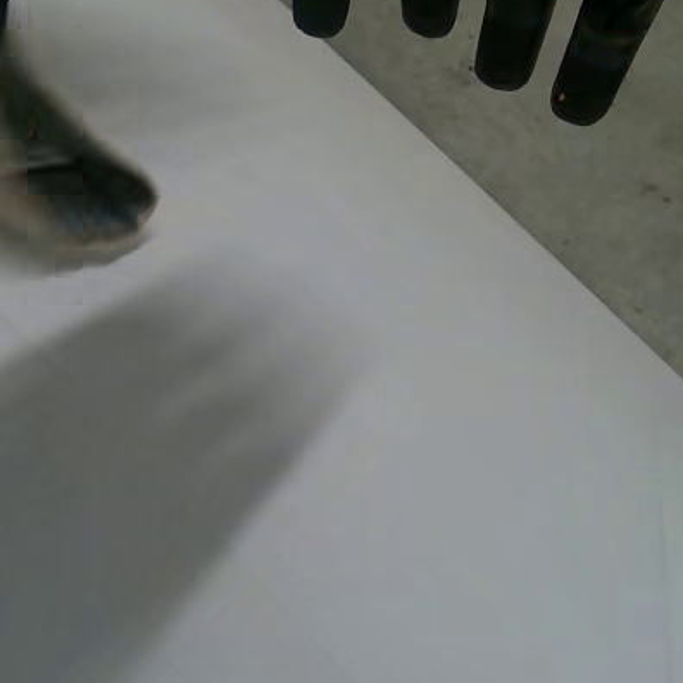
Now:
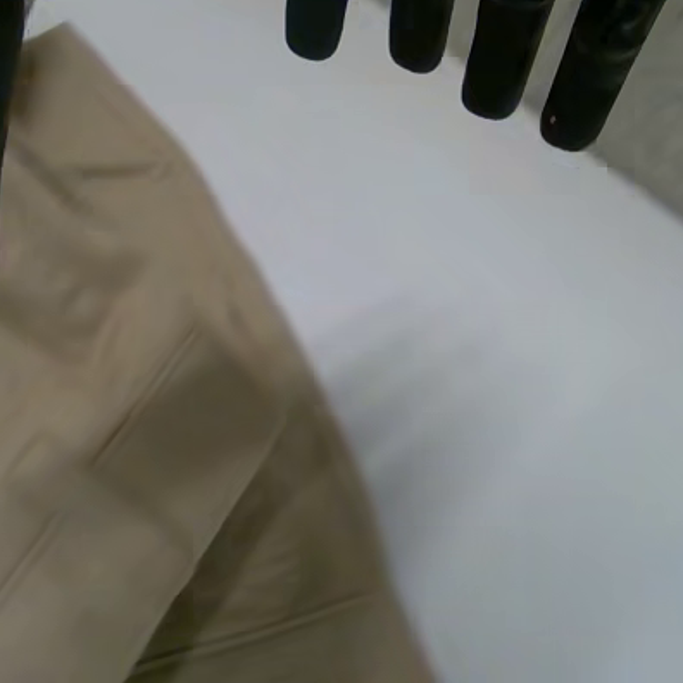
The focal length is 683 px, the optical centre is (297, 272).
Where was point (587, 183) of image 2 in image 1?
[339, 76]
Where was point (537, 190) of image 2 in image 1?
[298, 69]
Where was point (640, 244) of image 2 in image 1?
[381, 130]
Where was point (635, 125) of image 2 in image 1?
[380, 33]
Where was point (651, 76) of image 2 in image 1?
out of view
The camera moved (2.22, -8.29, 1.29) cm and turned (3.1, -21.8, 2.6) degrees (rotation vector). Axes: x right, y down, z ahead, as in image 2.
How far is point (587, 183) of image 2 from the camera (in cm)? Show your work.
Match in image 1: (339, 76)
Lens distortion: small
Without the rotation = (339, 76) rotated by (-3.1, 21.8, -2.6) degrees = (608, 90)
Shift in y = 90 − 183 = -93 px
Pixels from centre = 90 − 272 = -182 px
Depth = (focal length × move down − pixels from centre × move ahead) / shift = (683 × (-8.29) − (-182) × 1.29) / (-93) = (-5662.07 − (-234.78)) / (-93) = -5427.29 / (-93) = 58.4 cm
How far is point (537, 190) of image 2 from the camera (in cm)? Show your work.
Match in image 1: (298, 69)
Lens distortion: small
Without the rotation = (298, 69) rotated by (-3.1, 21.8, -2.6) degrees = (560, 90)
Shift in y = 90 − 190 = -100 px
Pixels from centre = 90 − 272 = -182 px
Depth = (focal length × move down − pixels from centre × move ahead) / shift = (683 × (-8.29) − (-182) × 1.29) / (-100) = (-5662.07 − (-234.78)) / (-100) = -5427.29 / (-100) = 54.3 cm
